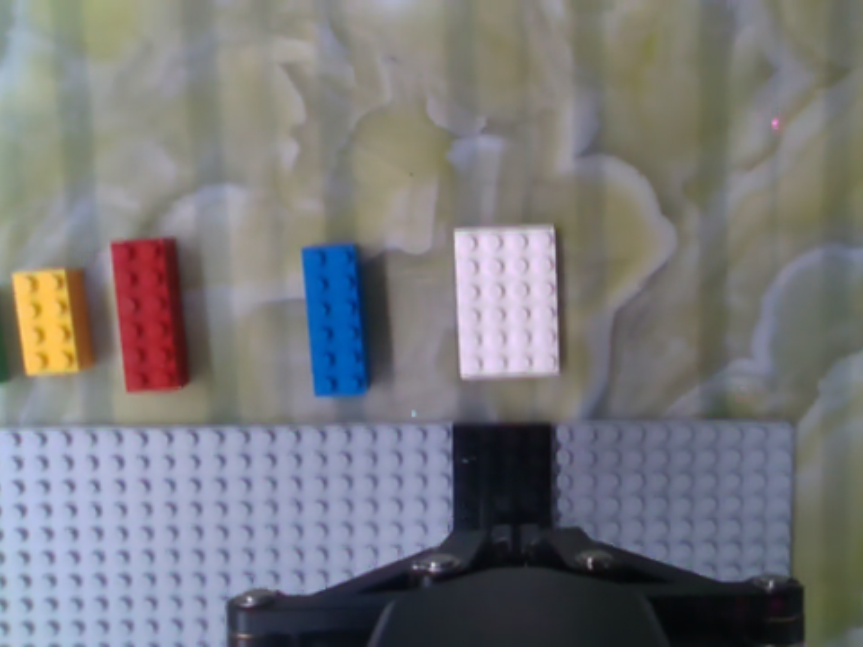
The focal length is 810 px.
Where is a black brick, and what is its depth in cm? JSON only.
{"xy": [502, 475], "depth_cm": 26.5}
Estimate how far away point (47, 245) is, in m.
0.26
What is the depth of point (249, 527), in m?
0.27
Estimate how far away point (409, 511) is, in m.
0.27
